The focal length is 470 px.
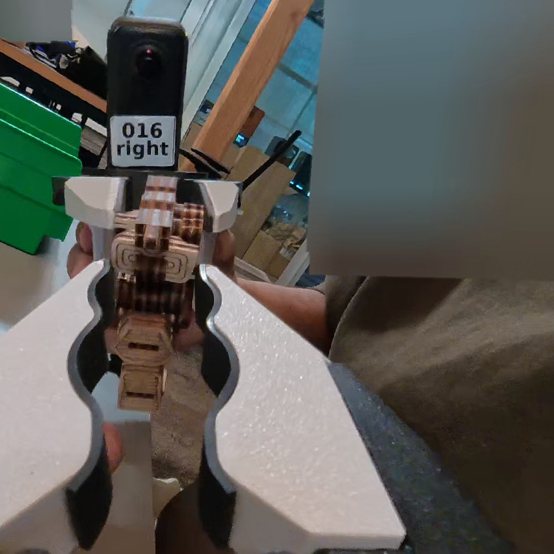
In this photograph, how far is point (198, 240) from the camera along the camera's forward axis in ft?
0.459

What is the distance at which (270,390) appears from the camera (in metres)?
0.088

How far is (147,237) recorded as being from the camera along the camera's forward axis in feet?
0.401

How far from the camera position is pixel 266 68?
2.759m

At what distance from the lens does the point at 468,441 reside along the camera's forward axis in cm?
21.8

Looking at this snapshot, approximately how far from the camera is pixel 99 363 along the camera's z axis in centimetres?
9.7

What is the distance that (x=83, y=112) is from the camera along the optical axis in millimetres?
1545

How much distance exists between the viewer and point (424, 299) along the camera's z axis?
29.6 cm
